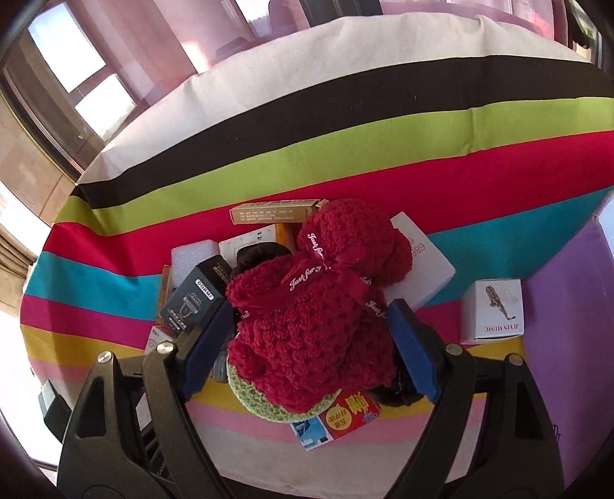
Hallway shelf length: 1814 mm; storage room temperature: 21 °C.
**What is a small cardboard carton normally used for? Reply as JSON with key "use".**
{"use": "packaging and holding a product"}

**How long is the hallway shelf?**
The hallway shelf is 1814 mm long.

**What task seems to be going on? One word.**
Grasping

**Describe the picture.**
A gripper is positioned around a red knitted item tied with ribbon, with several small boxes lying around it on a colourful striped cloth.

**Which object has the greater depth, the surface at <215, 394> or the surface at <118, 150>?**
the surface at <118, 150>

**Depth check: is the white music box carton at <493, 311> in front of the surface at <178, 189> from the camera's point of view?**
yes

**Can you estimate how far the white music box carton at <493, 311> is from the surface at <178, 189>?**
about 31.5 centimetres

